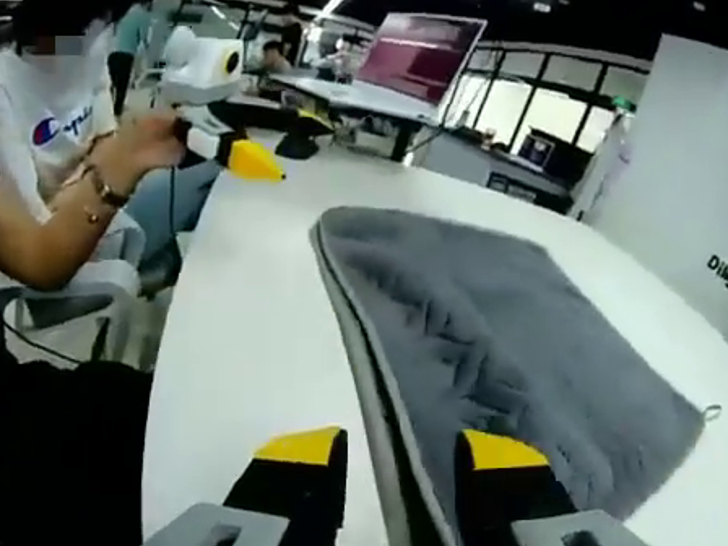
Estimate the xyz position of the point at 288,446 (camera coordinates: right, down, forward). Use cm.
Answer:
(-2.3, 5.0, 9.0)

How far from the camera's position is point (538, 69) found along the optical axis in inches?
146.50

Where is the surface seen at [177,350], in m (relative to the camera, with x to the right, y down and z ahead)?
(-0.104, 0.042, 0.168)

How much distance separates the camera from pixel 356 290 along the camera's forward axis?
26.3 centimetres

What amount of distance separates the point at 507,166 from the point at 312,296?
2.35m

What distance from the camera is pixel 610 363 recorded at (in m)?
0.27

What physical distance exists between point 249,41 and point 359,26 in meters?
3.50

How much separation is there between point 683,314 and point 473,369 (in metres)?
0.81

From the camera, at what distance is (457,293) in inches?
11.77

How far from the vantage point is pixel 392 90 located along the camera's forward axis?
71.7 centimetres

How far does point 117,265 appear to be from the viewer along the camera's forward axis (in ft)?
1.40

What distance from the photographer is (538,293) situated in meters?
0.36

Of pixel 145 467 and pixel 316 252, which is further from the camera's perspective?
pixel 316 252

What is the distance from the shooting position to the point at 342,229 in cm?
34.0

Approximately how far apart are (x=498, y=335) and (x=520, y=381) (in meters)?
0.05

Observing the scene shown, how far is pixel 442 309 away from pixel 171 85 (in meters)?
0.32

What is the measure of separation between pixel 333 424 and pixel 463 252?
282mm

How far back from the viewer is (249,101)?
33.5 centimetres

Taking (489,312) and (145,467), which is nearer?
(145,467)

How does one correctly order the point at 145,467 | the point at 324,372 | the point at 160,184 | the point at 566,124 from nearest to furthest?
the point at 145,467 < the point at 324,372 < the point at 160,184 < the point at 566,124

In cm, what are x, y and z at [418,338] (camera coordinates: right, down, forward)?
(3.7, 4.5, 23.1)

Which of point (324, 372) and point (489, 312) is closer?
point (324, 372)

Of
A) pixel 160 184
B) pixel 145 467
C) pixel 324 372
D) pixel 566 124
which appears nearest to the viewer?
pixel 145 467
